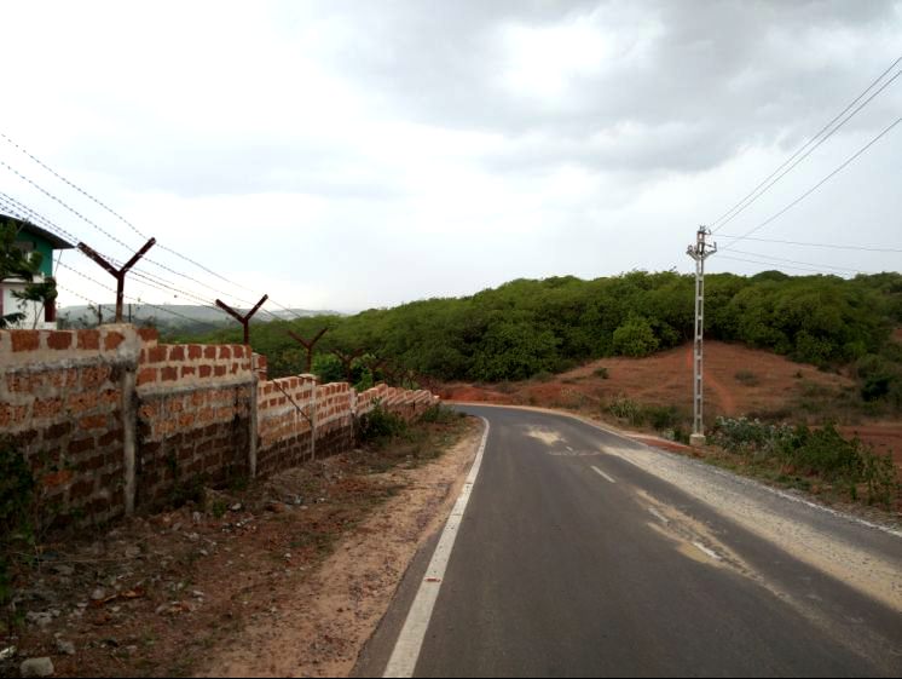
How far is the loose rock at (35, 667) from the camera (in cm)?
429.7
